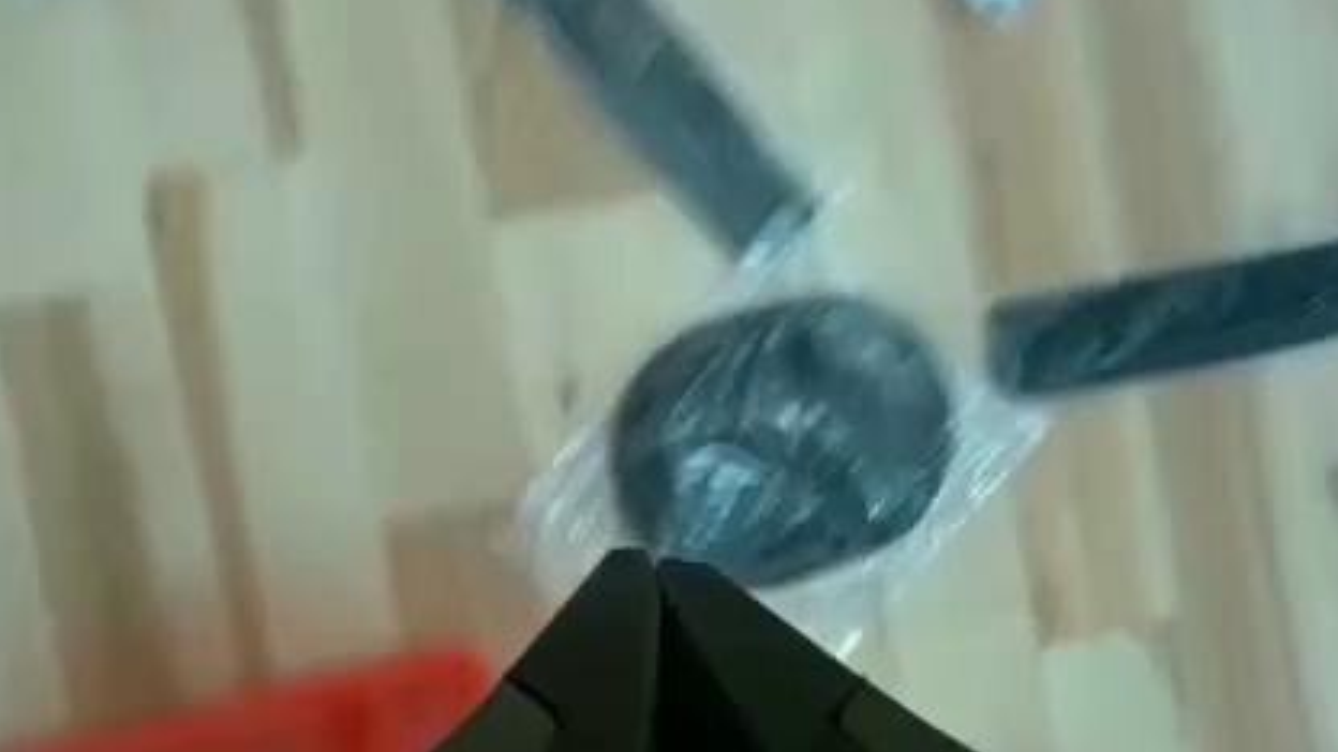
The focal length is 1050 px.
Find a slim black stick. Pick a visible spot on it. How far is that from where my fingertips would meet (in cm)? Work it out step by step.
Where the fingertips would meet: pixel (655, 591), depth ≈ 10.9 cm
Slim black stick: pixel (1191, 313), depth ≈ 30.3 cm
Forward = object depth - fingertip depth = 30.3 - 10.9 = 19.4 cm
Right of the fingertips ≈ 17.6 cm
Down from the fingertips ≈ -4.8 cm
Straight-line distance = sqrt(forward^2 + right^2 + down^2) = sqrt(19.4^2 + 17.6^2 + (-4.8)^2) = 26.6 cm
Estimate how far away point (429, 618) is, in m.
0.280
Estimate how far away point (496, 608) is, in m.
0.282
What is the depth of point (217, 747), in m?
0.224
